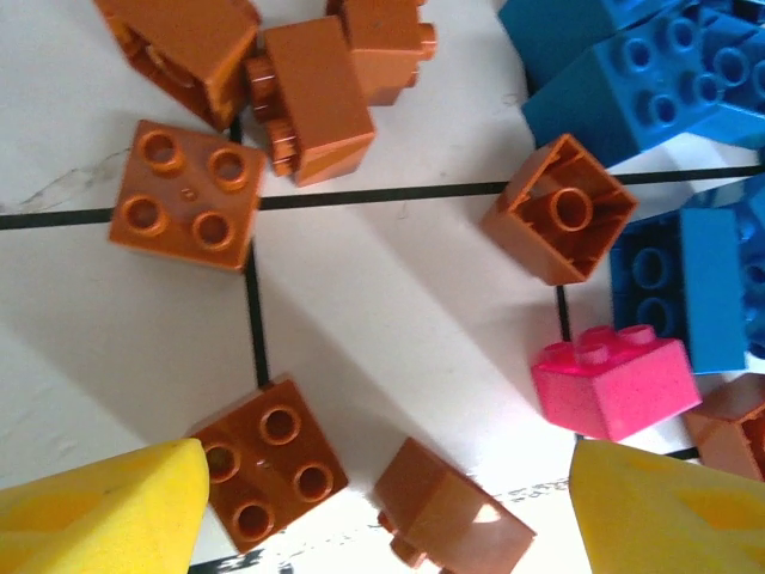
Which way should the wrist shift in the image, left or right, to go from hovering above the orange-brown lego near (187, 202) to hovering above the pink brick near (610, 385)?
right
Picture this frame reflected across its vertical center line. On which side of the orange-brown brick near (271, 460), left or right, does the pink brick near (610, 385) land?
left
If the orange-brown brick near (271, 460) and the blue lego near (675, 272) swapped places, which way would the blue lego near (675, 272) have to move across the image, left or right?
left
